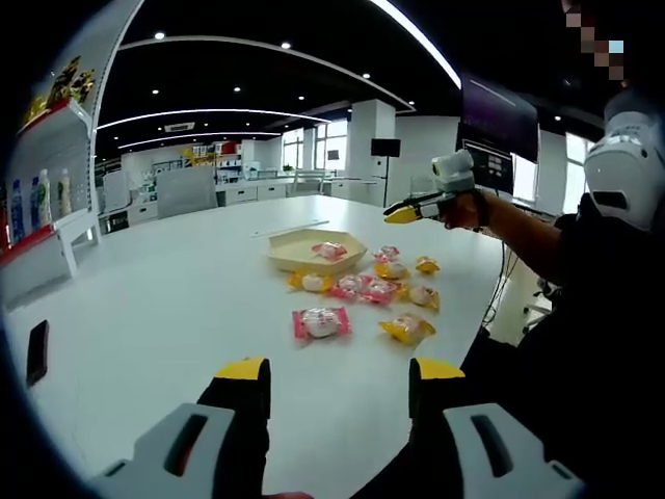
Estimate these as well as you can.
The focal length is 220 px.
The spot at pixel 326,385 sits 18 centimeters from the camera.
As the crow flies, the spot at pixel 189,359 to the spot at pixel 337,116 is 645 centimeters.
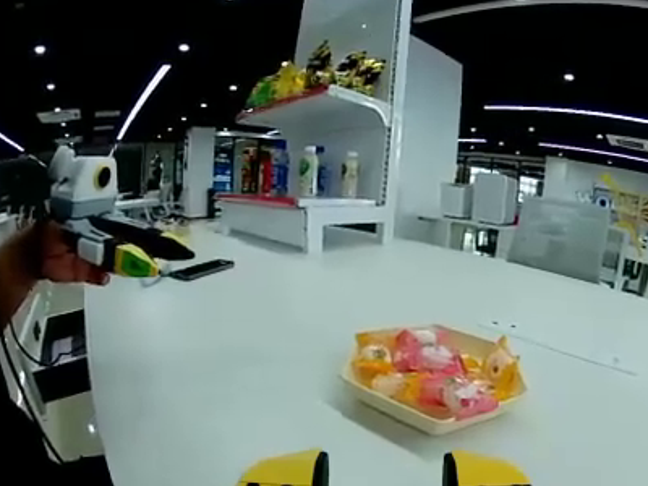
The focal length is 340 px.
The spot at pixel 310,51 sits 154 centimeters from the camera.
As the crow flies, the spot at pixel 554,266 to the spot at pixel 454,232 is 188 centimeters.
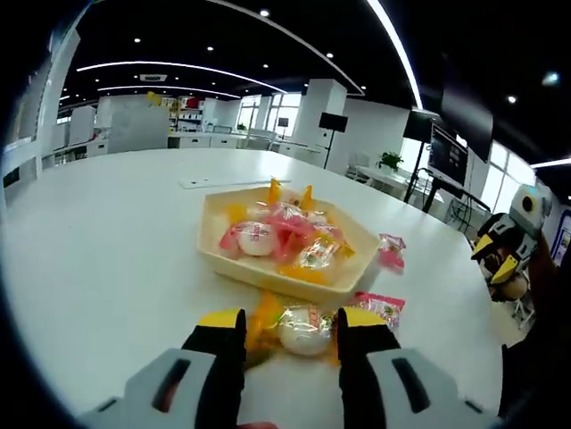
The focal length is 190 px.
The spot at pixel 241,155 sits 78 centimeters from the camera.
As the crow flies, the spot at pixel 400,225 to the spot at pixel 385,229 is 8 centimeters.
